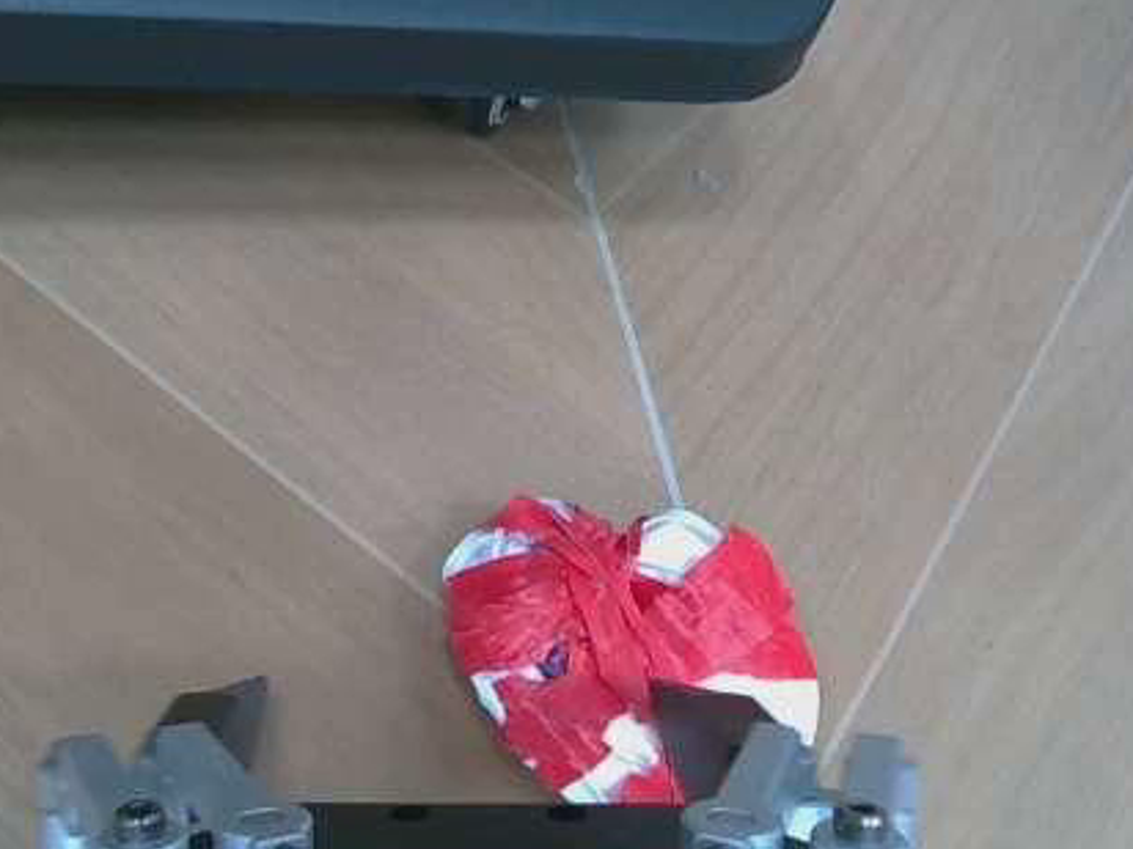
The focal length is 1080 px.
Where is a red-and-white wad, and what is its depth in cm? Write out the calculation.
Pixel: (622, 647)
Endpoints: (449, 647), (815, 658)
Apparent size = sqrt((815 - 449)**2 + (658 - 647)**2) = 366 px
Real size ~ 8.3 cm
Depth = focal length * real size / apparent size = 1080 * 8.3 / 366 = 24.5 cm
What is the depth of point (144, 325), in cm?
29.6
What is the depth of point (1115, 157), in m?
0.423
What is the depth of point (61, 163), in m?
0.319
